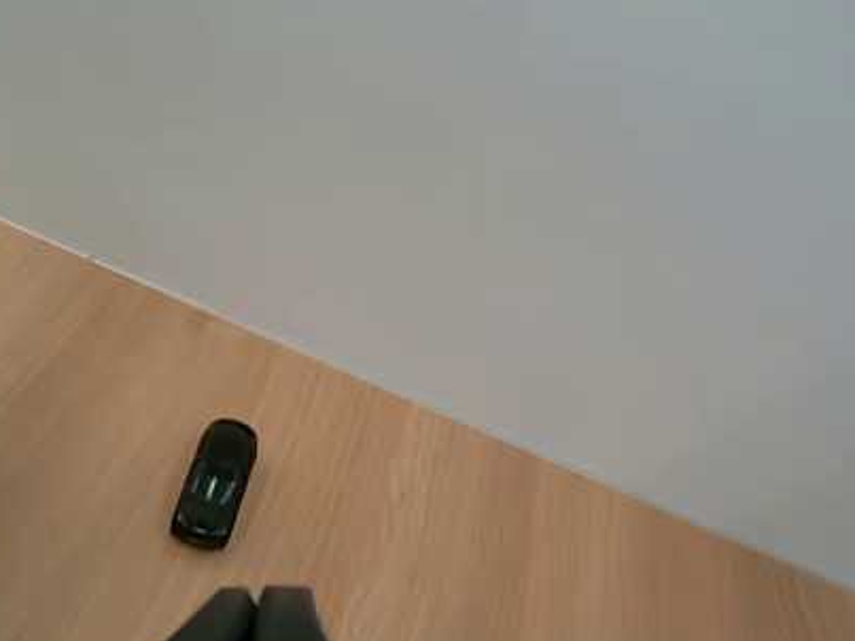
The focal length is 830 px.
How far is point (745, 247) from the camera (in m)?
0.376
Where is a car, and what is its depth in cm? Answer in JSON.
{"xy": [217, 482], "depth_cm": 37.5}
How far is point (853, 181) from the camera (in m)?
0.346
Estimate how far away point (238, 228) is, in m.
0.437
